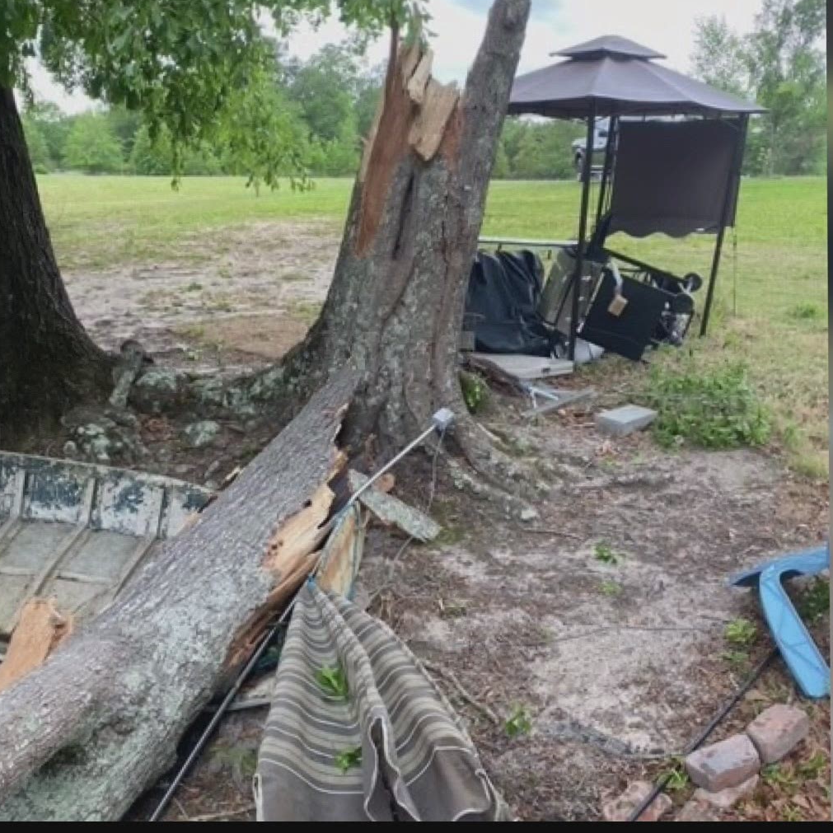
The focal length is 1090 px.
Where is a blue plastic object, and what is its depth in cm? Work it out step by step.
Location: (789, 616)
Edges: (775, 559), (813, 697)
Apparent span = √((813 - 775)² + (697 - 559)²) = 143 px
Real span ≈ 46.1 cm
Distance from the camera = focal length · real span / apparent span = 1090 · 46.1 / 143 = 351.4 cm
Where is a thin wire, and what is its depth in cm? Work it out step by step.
Location: (708, 729)
Edges: (631, 819), (777, 650)
Apparent span = √((777 - 631)² + (819 - 650)²) = 223 px
Real span ≈ 69.0 cm
Distance from the camera = focal length · real span / apparent span = 1090 · 69.0 / 223 = 337.3 cm
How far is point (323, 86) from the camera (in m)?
5.097
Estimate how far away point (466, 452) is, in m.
4.954
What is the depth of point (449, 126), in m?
4.799
